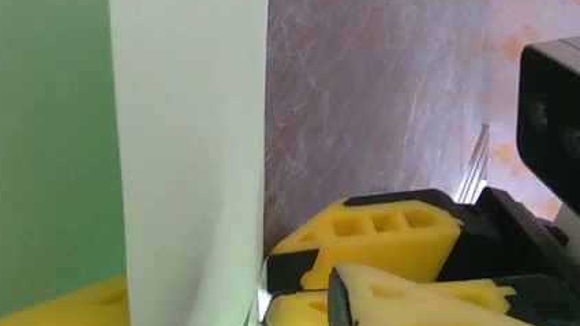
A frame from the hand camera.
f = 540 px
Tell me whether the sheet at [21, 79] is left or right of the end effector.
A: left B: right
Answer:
A
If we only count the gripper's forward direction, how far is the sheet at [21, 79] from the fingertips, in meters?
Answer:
0.010 meters
